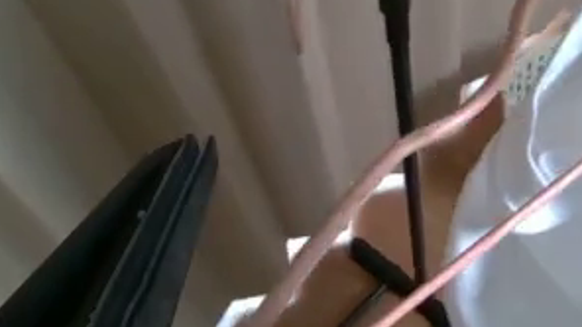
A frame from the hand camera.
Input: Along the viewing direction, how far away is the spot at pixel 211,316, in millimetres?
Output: 1216 millimetres.
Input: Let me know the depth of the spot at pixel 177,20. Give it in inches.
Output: 31.1 inches.
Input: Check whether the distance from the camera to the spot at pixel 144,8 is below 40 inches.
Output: Yes.
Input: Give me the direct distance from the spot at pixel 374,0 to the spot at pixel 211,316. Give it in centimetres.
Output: 63.9 centimetres.
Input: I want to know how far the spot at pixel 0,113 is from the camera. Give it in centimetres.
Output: 69.9 centimetres.
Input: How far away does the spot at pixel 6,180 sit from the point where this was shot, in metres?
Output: 0.734 metres.
